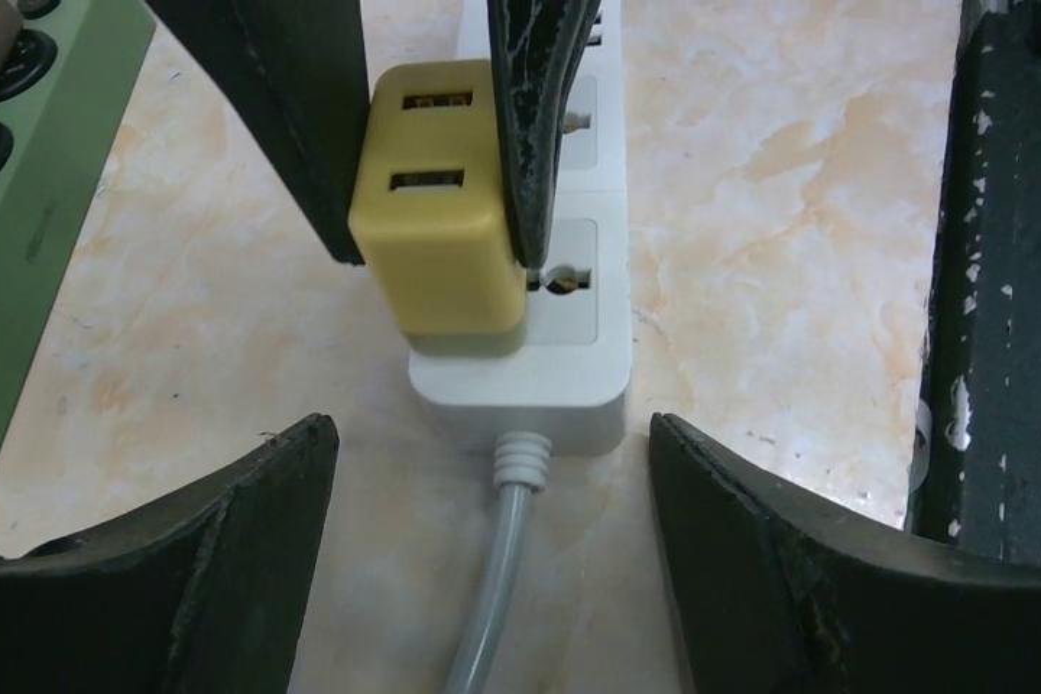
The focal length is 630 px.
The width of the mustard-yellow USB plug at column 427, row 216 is 2.4 centimeters.
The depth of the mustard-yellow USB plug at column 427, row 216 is 9.6 centimeters.
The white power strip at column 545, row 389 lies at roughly 12.7 centimeters from the camera.
